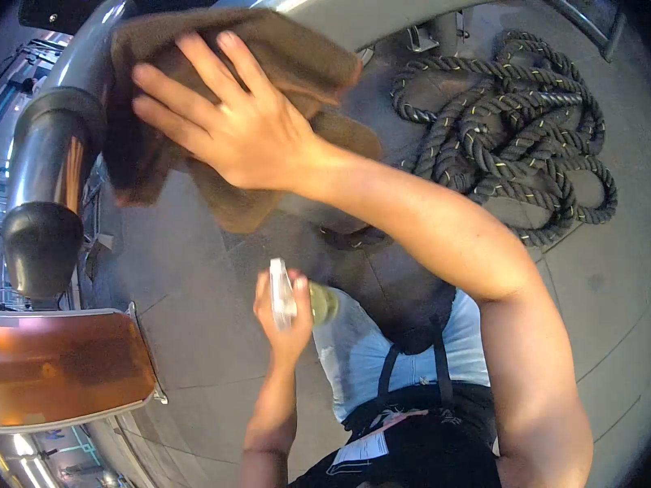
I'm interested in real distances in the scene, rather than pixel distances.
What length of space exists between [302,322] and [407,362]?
31.1cm

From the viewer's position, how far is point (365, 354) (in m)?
0.54

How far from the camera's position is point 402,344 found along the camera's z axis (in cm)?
63.9

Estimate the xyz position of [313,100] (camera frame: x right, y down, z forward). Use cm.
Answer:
(-0.9, -11.8, 18.2)

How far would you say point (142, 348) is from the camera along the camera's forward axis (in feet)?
3.77

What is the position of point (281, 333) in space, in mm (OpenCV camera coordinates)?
(-57, 117, 310)

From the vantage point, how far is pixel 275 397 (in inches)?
12.73

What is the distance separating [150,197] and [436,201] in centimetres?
24.7

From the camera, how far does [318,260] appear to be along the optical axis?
801 millimetres

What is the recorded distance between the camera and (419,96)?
0.68 metres

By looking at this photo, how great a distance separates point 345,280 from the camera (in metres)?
0.76

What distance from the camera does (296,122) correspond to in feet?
0.64

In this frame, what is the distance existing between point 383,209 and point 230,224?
183 millimetres

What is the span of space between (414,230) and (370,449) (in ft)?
0.90

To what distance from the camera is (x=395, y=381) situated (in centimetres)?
45.4

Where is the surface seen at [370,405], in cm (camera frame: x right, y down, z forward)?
(9.8, 34.2, 44.7)
